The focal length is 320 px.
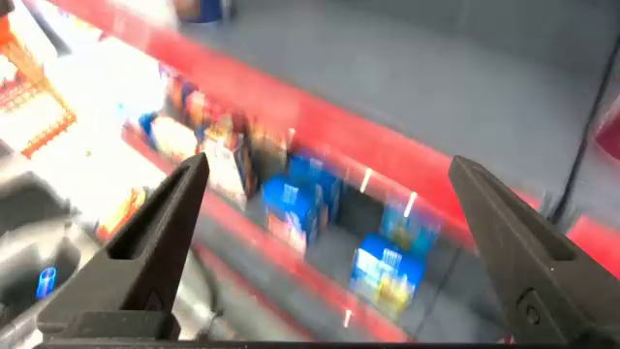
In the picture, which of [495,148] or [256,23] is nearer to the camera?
[495,148]

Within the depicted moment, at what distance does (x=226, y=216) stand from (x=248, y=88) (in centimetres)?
42.4

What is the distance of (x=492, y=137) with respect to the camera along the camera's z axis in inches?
8.78

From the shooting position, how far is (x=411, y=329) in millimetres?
505

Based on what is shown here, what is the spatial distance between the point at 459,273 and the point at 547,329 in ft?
1.78

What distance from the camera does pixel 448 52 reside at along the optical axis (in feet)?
0.94

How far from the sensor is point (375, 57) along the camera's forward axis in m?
0.29

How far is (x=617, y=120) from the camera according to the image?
0.19 m

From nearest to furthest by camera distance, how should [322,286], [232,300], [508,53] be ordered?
[508,53]
[322,286]
[232,300]

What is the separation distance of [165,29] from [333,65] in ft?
0.65

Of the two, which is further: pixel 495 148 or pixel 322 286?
pixel 322 286

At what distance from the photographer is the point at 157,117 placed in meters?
0.78

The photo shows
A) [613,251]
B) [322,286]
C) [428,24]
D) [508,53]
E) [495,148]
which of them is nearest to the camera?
[613,251]

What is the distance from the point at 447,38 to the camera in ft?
0.99

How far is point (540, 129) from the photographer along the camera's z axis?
224 mm

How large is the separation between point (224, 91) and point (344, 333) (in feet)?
2.27

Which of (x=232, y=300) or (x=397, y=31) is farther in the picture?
(x=232, y=300)

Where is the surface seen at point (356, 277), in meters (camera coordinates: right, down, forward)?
(0.079, 0.172, 0.523)

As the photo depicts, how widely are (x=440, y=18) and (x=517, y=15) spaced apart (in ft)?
0.25

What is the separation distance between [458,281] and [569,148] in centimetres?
40.2

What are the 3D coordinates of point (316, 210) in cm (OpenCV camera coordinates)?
(1.4, 6.4, 54.9)

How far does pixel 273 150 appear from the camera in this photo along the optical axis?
2.448 ft

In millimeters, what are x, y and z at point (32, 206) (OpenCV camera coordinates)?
(-344, 40, 392)
